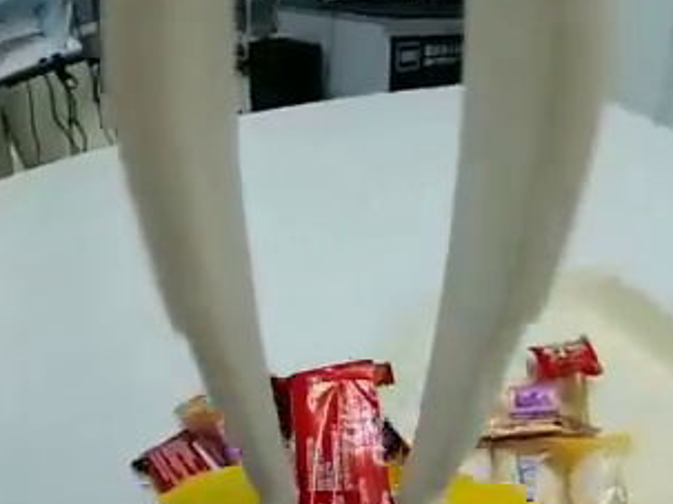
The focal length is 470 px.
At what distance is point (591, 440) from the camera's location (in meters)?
0.197

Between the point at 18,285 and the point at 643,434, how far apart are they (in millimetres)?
463

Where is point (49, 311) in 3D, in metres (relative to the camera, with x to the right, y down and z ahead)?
(-0.216, 0.045, 0.304)

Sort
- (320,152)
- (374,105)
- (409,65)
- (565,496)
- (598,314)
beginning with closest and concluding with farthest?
(565,496) → (598,314) → (320,152) → (374,105) → (409,65)

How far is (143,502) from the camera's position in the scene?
7.49 inches

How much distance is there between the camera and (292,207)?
42.9 cm

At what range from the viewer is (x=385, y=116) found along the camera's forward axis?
2.169 ft

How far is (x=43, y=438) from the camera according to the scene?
0.213m

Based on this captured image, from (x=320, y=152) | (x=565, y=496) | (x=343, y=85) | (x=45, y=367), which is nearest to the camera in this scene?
(x=565, y=496)

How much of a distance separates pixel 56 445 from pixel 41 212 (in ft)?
1.031

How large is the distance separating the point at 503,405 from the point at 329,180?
0.314m

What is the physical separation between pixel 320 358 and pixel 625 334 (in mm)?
203

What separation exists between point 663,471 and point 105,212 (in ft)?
1.629

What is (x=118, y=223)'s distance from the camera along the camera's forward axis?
409 mm

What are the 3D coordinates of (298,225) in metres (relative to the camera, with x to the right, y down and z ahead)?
(-0.032, -0.023, 0.403)

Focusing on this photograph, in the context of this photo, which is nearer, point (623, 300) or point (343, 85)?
point (623, 300)

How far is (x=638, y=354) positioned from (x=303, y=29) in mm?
2621

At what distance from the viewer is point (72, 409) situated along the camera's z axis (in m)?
0.233

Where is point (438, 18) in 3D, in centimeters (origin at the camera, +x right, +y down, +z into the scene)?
(49.2, -112.9, 202.9)

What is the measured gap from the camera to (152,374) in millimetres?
261

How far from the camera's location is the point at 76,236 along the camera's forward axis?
39.0cm

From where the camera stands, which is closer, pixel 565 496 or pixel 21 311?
pixel 565 496

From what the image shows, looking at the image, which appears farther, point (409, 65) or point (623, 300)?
point (409, 65)
